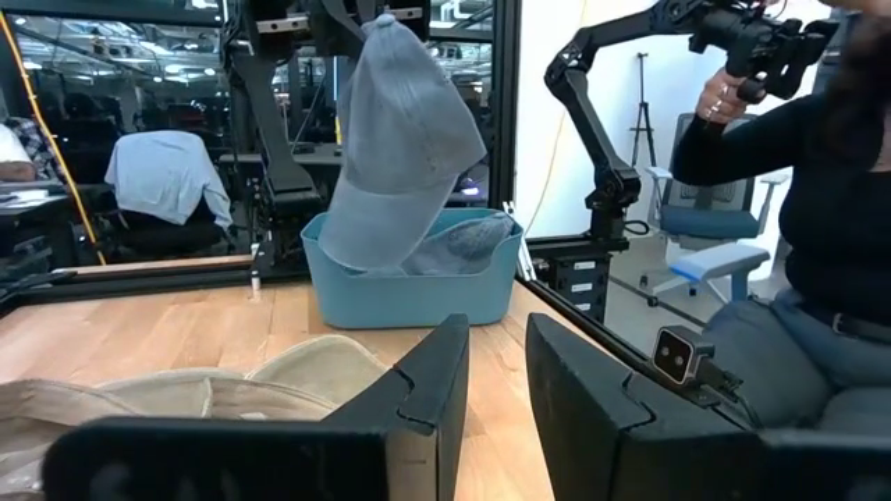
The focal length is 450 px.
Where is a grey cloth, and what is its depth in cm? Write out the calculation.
Position in the image: (162, 174)
Edges: (167, 221), (173, 130)
Size in the image = √((173 − 167)² + (221 − 130)²) = 91 px
Actual size ≈ 61.2 cm
Depth = focal length × actual size ÷ size in the image = 450 × 61.2 ÷ 91 = 302.6 cm
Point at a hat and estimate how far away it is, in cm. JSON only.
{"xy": [412, 141], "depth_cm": 39.6}
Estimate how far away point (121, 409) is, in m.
0.356
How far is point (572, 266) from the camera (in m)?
0.879
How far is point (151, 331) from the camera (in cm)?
55.9
